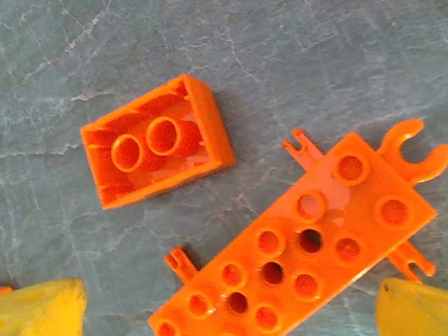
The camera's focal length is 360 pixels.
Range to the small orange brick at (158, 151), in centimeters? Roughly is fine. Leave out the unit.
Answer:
12
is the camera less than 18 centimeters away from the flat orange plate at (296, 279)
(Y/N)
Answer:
Y
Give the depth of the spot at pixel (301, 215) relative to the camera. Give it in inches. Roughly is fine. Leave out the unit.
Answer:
4
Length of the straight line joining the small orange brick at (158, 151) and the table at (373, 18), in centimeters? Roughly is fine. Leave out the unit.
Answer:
8
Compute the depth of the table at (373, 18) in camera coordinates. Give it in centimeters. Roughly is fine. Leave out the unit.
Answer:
12
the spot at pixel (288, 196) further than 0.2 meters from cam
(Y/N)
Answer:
N
